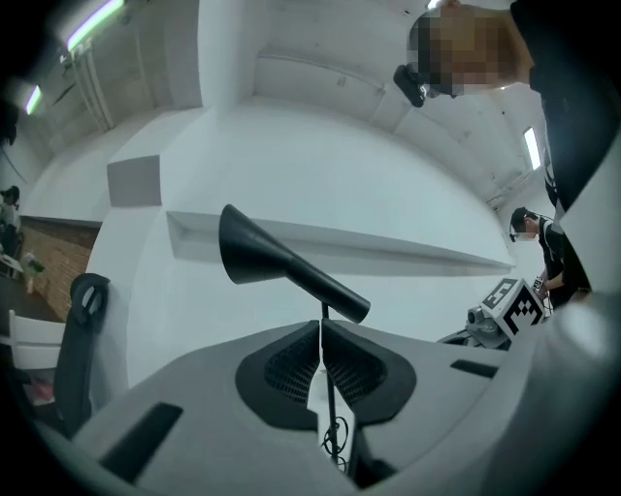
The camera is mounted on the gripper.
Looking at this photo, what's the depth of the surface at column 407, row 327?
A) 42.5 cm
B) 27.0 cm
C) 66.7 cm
C)
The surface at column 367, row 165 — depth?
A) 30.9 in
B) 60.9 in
A)
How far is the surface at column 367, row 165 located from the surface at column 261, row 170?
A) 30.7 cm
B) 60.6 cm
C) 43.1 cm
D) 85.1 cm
B)
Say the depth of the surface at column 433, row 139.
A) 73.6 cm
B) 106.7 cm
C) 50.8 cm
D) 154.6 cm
B)
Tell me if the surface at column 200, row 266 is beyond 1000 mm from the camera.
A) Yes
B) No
B)
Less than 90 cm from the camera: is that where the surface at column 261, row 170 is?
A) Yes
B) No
A)
